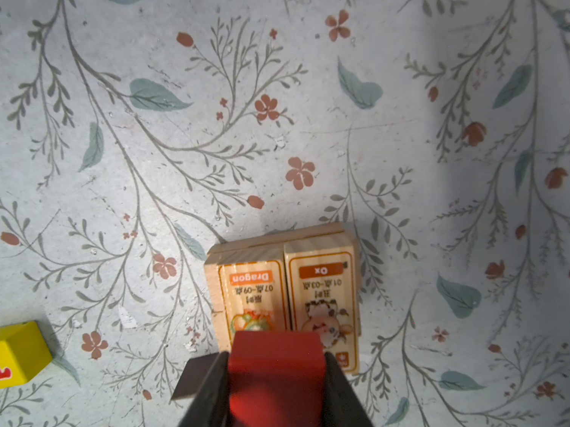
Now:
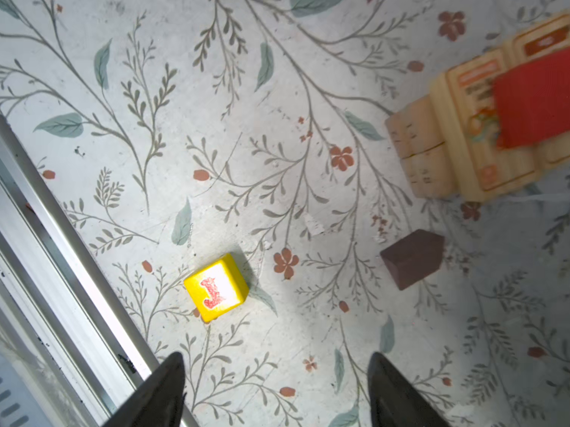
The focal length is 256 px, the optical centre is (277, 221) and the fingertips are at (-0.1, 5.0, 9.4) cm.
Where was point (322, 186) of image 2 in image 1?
[140, 286]
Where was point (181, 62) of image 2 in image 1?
out of view
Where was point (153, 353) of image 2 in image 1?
out of view
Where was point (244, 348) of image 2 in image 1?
[44, 405]
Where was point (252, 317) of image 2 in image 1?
[55, 381]
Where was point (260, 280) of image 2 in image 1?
[67, 353]
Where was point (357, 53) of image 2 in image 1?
[197, 169]
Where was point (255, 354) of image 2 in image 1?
[54, 413]
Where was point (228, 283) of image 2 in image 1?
[11, 362]
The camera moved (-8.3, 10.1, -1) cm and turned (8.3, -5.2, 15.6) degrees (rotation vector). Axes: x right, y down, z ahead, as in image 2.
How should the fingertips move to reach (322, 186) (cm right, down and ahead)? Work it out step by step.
In image 1: (140, 286)
Lens distortion: small
Corrected for the turn = (140, 286) rotated by (-8.3, 5.2, -15.6) degrees = (189, 356)
Shift in y = 356 − 186 = 170 px
Pixels from centre = 356 − 221 = 135 px
Depth = (focal length × move down − pixels from centre × move ahead) ÷ shift = (256 × 10.1 − 135 × (-1)) ÷ 170 = (2585.6 − (-135)) ÷ 170 = 2720.6 ÷ 170 = 16.0 cm
Right of the camera = (x − centre x) × depth ÷ focal length = (322 − 277) × 16.0 ÷ 256 = 2.8 cm
Down from the camera = (y − centre y) × depth ÷ focal length = (186 − 221) × 16.0 ÷ 256 = -2.2 cm
From the fingertips = (right, down, depth) − fingertips = (2.8, -2.2, 16.0) − (-0.1, 5.0, 9.4) = (2.9, -7.2, 6.6) cm
Would the fingertips close on that exact spot? no
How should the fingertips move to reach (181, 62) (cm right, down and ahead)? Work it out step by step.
In image 1: out of view, so can't triangulate
Depth ≈ 16.2 cm
Right of the camera ≈ -6.0 cm
Down from the camera ≈ -9.5 cm
From the fingertips = (right, down, depth) − fingertips = (-6.0, -9.5, 16.2) − (-0.1, 5.0, 9.4) = (-5.9, -14.5, 6.8) cm
Would the fingertips close on that exact spot? no
